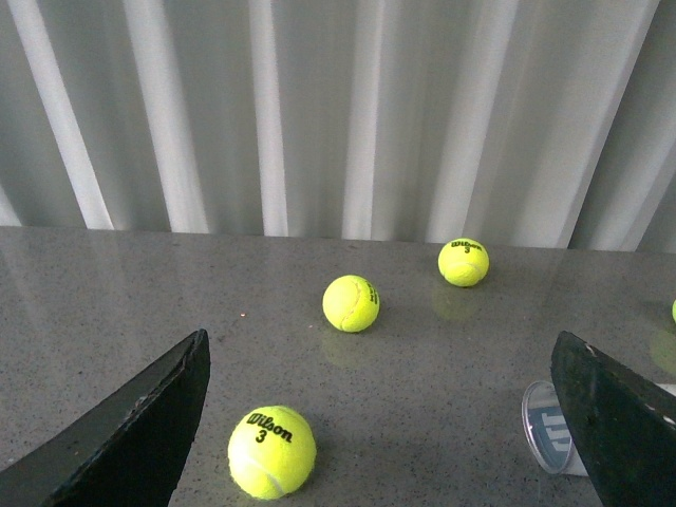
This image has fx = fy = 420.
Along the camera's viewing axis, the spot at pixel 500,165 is 65.6 centimeters out.
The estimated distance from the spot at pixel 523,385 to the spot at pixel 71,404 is 45.8 centimeters.
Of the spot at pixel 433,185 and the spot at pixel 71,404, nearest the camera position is the spot at pixel 71,404.
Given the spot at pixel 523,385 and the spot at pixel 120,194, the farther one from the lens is the spot at pixel 120,194.
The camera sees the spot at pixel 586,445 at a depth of 8.7 centimeters.
